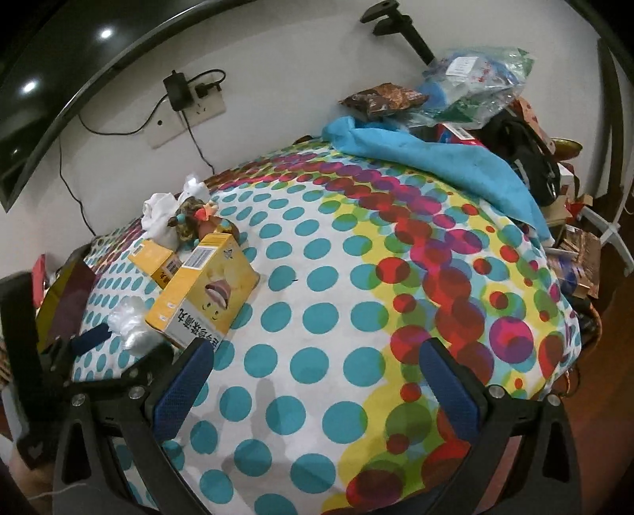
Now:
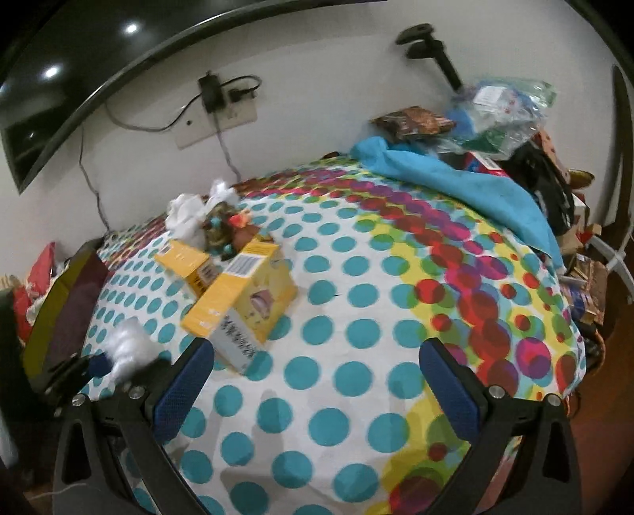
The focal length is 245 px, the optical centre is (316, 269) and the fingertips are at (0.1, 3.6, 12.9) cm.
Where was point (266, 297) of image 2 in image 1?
[224, 287]
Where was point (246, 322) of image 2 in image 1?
[203, 313]
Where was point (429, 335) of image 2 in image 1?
[391, 318]
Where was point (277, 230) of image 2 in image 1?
[245, 220]
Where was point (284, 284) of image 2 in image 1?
[244, 272]
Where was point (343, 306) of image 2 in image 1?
[302, 290]
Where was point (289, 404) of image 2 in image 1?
[249, 392]
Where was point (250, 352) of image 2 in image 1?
[212, 342]
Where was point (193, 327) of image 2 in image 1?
[154, 321]
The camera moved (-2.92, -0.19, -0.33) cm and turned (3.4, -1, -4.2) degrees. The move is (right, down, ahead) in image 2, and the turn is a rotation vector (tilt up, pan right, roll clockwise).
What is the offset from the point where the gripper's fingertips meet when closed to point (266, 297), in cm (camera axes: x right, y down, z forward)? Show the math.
In image 1: (224, 287)
Lens distortion: too large to triangulate
Depth by eye ≈ 16.8 cm
Right of the camera = (x - centre x) * depth / focal length = (266 - 316) * 16.8 / 245 = -3.4 cm
Down from the camera = (y - centre y) * depth / focal length = (297 - 269) * 16.8 / 245 = 1.9 cm
From the fingertips = (right, down, depth) - fingertips = (-3.4, 1.9, 16.8) - (0.1, 3.6, 12.9) = (-3.5, -1.7, 3.9) cm
If I closed now, would that point be between the fingertips? no
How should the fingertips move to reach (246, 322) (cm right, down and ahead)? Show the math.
In image 1: (203, 313)
Lens distortion: too large to triangulate
Depth by eye ≈ 15.3 cm
Right of the camera ≈ -4.6 cm
Down from the camera ≈ 3.5 cm
From the fingertips = (right, down, depth) - fingertips = (-4.6, 3.5, 15.3) - (0.1, 3.6, 12.9) = (-4.7, -0.1, 2.4) cm
If I closed now, would that point be between the fingertips? no
